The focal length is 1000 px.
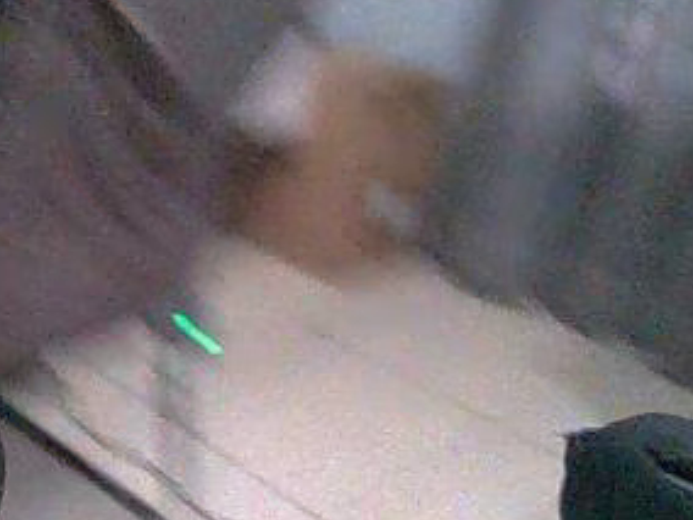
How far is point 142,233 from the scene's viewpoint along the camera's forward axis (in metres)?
1.08

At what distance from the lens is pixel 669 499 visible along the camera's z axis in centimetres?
8.6

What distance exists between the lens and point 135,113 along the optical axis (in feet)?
3.30

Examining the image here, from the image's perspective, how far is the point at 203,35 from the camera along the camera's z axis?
3.379 feet

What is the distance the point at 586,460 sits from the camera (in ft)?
0.33

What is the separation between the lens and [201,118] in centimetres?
107.1

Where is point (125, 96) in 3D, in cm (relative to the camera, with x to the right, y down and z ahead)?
(-21.8, -16.1, 98.7)

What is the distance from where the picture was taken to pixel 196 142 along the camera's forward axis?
108.3 cm

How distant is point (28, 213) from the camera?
953 mm

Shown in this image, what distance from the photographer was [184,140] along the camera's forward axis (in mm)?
1069
